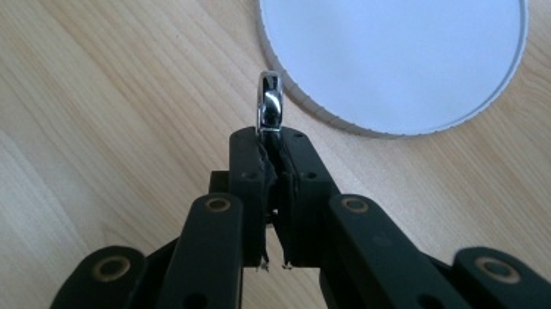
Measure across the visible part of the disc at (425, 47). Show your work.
Real size ≈ 16.0 cm
Endpoints: (265, 47), (523, 47)
Apparent size = 523 - 265 = 258 px
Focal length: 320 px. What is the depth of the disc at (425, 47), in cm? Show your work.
Depth = focal length * real size / apparent size = 320 * 16.0 / 258 = 19.8 cm
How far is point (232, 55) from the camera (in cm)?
20.0
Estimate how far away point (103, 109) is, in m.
0.19
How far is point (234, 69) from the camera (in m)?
0.20
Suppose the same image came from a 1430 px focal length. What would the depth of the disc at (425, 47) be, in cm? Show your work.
Depth = focal length * real size / apparent size = 1430 * 16.0 / 258 = 88.7 cm
